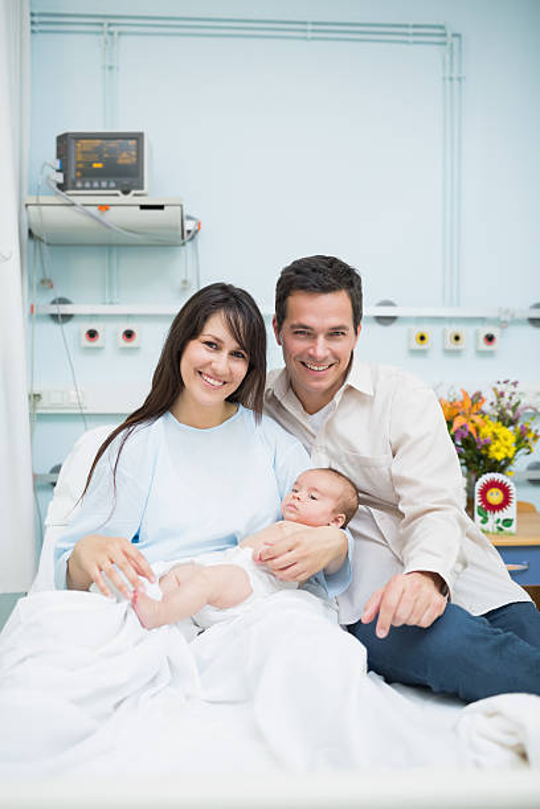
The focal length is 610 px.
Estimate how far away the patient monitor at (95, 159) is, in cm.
249.2
